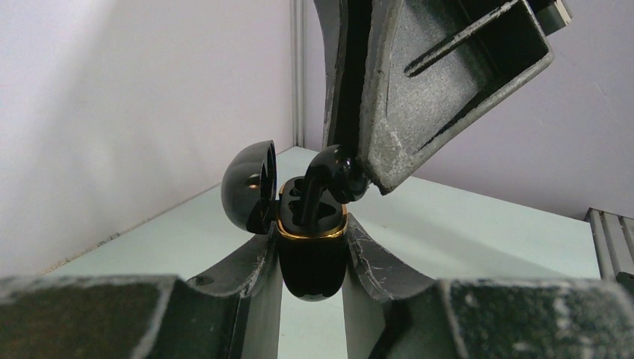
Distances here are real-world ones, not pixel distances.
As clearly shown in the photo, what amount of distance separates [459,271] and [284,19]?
2.298 feet

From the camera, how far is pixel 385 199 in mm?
686

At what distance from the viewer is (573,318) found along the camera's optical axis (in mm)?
30

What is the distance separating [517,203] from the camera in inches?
28.61

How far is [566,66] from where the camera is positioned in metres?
0.588

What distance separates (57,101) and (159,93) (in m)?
0.159

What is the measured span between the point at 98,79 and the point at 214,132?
247 millimetres

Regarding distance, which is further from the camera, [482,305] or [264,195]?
[264,195]

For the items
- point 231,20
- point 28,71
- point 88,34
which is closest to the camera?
point 28,71

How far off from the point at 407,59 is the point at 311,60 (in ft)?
2.710

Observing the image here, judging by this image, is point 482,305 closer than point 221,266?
Yes

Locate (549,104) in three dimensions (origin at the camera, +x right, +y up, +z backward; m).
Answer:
(0.450, 0.148, -0.624)

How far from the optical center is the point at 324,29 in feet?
0.424

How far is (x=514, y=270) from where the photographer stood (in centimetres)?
49.8

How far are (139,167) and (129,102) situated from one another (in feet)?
0.379

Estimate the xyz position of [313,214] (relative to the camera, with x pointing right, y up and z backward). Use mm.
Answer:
(-2, -11, -99)

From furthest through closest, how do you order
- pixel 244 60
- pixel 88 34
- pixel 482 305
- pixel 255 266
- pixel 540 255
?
pixel 244 60
pixel 540 255
pixel 88 34
pixel 255 266
pixel 482 305

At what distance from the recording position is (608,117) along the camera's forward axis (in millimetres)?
585

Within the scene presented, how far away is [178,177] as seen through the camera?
25.91 inches

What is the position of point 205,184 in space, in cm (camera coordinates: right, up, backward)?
(-25.5, -1.0, -72.4)

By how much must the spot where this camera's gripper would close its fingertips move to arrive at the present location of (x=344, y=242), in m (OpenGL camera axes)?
(0.010, -0.001, 0.045)

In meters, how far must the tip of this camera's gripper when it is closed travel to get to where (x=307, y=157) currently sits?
0.737

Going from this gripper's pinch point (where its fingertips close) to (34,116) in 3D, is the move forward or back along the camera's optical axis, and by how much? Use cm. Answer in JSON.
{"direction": "forward", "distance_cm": 29.2}

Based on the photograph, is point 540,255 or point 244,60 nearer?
point 540,255

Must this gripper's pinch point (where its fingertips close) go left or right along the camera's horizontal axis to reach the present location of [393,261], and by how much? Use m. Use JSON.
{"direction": "right", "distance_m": 0.022}

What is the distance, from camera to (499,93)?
10.3cm

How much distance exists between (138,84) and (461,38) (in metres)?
0.583
